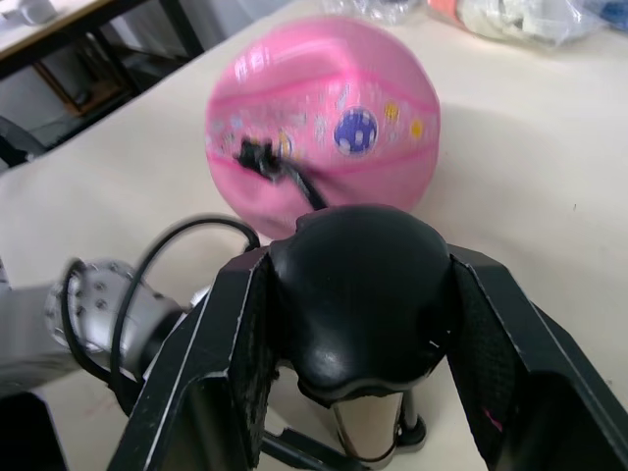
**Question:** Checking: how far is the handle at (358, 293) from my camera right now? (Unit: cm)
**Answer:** 7.3 centimeters

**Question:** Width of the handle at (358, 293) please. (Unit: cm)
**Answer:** 3.5 centimeters

